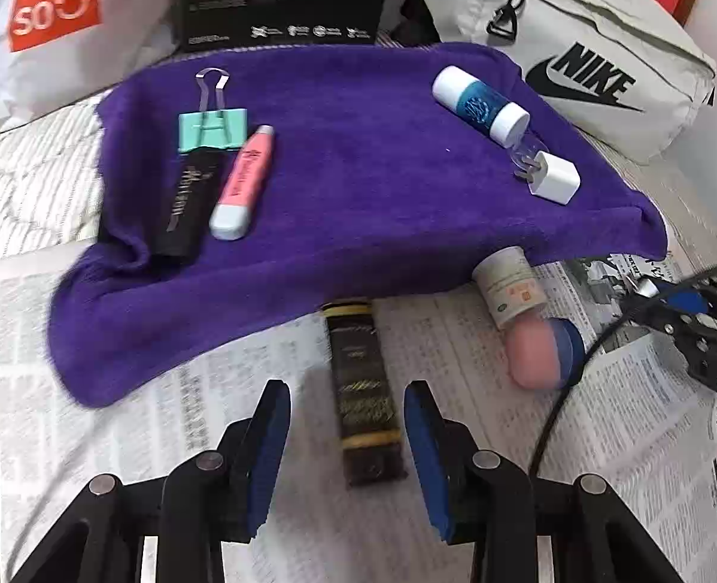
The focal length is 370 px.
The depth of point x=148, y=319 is 5 inches.
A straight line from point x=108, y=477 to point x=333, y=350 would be 4 inches long.
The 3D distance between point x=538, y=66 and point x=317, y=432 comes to 15 inches.
